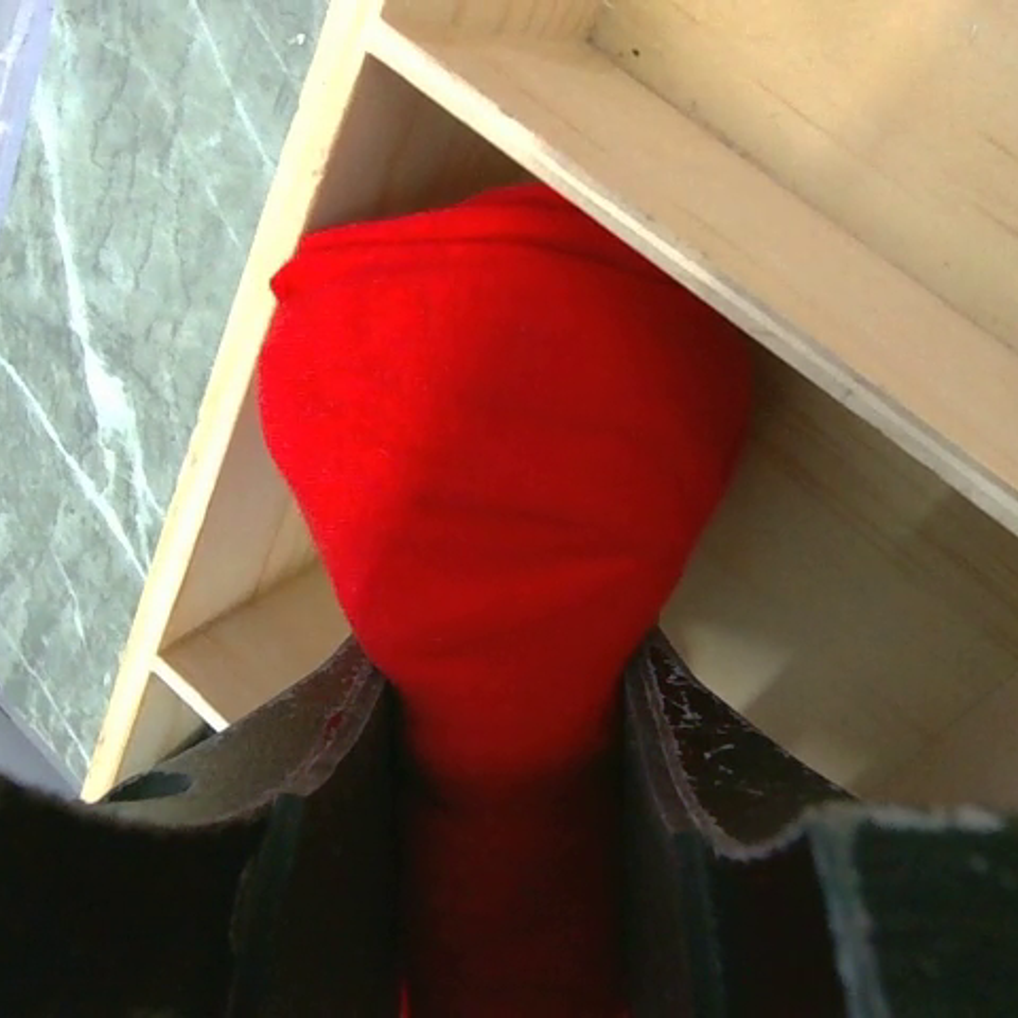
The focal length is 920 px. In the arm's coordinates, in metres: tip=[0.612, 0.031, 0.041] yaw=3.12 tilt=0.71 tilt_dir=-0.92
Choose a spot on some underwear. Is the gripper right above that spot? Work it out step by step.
Underwear: pixel (505, 423)
Where the gripper would land: (583, 579)
Gap right in the picture ≈ 0.016 m, ignoring height (the point only appears left of the landing spot because of the viewpoint)
Gap up in the picture ≈ 0.042 m
Picture right, in the arm's axes = (cos(yaw), sin(yaw)) = (cos(3.12), sin(3.12)) = (-1.000, 0.022)
Picture up, in the arm's axes = (-sin(yaw), cos(yaw)) = (-0.022, -1.000)
Move = gap right * picture right + gap up * picture up = 0.016 * (-1.000, 0.022) + 0.042 * (-0.022, -1.000) = (-0.017, -0.042) m
New position = tip + move = (0.612, 0.031) + (-0.017, -0.042) = (0.595, -0.011) m
Length of the move = sqrt((-0.017)^2 + (-0.042)^2) = 0.045 m
Lined up (within 0.02 m)? 0.045 >= 0.02, so no
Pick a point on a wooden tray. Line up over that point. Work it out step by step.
Wooden tray: pixel (857, 319)
Where the gripper would land: (583, 579)
Gap right in the picture ≈ 0.050 m
Gap up in the picture ≈ 0.054 m
Picture right, in the arm's axes = (cos(yaw), sin(yaw)) = (cos(3.12), sin(3.12)) = (-1.000, 0.022)
Picture up, in the arm's axes = (-sin(yaw), cos(yaw)) = (-0.022, -1.000)
Move = gap right * picture right + gap up * picture up = 0.050 * (-1.000, 0.022) + 0.054 * (-0.022, -1.000) = (-0.051, -0.053) m
New position = tip + move = (0.612, 0.031) + (-0.051, -0.053) = (0.561, -0.022) m
Length of the move = sqrt((-0.051)^2 + (-0.053)^2) = 0.074 m
Lined up to begin with (within 0.02 m)? 0.074 >= 0.02, so no
